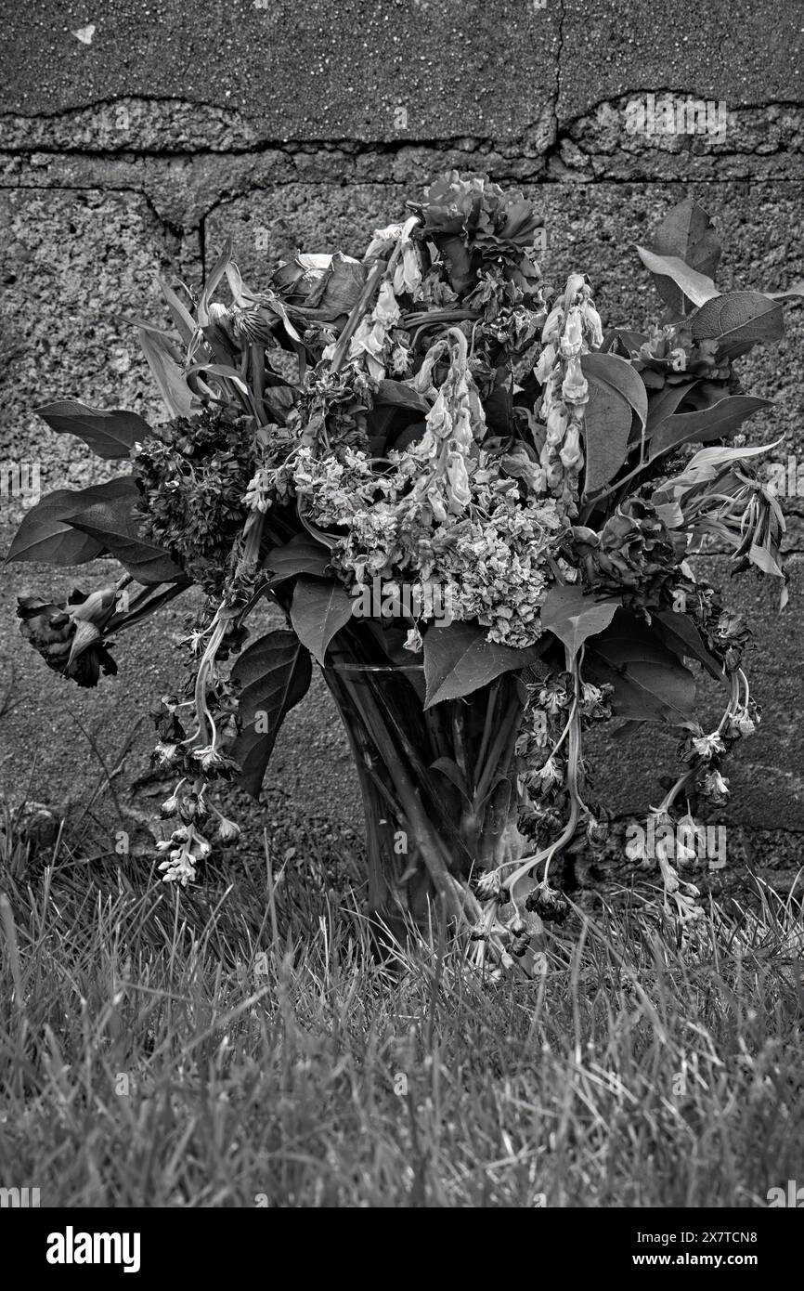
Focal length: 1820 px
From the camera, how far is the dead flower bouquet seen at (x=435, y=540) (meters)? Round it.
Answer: 1.12 meters
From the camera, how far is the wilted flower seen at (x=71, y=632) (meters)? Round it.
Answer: 1.21 meters
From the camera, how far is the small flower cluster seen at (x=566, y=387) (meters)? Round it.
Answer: 1.13 meters
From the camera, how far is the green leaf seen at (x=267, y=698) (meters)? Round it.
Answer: 1.26 meters
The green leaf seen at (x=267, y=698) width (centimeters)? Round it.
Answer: 5 centimeters
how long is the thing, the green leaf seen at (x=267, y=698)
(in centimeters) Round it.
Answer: 11 centimeters
